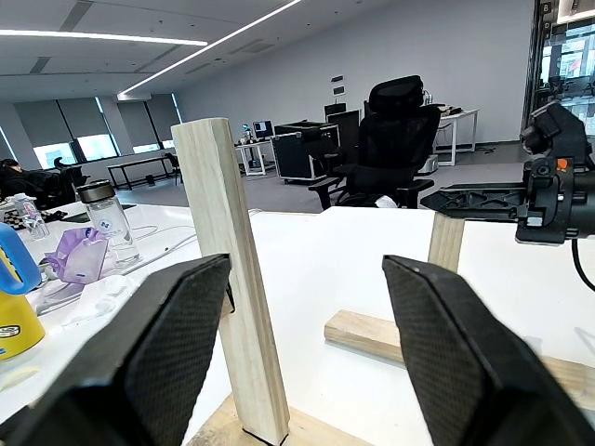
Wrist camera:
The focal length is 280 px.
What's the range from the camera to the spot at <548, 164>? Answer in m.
around 0.199 metres
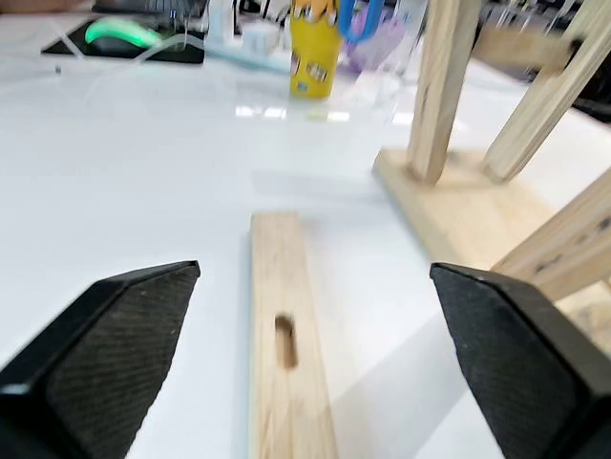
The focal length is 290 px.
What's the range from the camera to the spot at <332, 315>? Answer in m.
around 0.166 metres
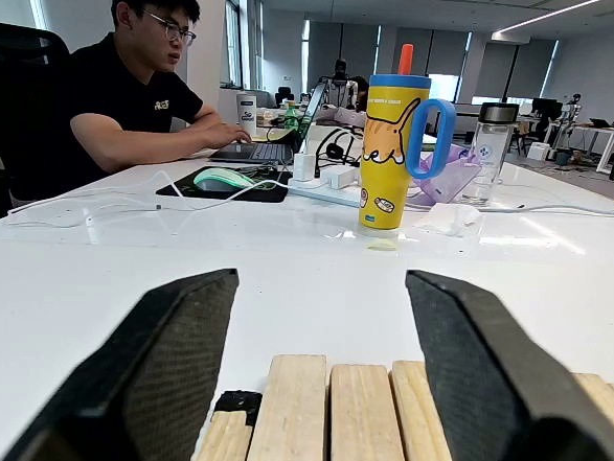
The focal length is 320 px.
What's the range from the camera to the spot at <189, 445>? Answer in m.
around 0.067 metres
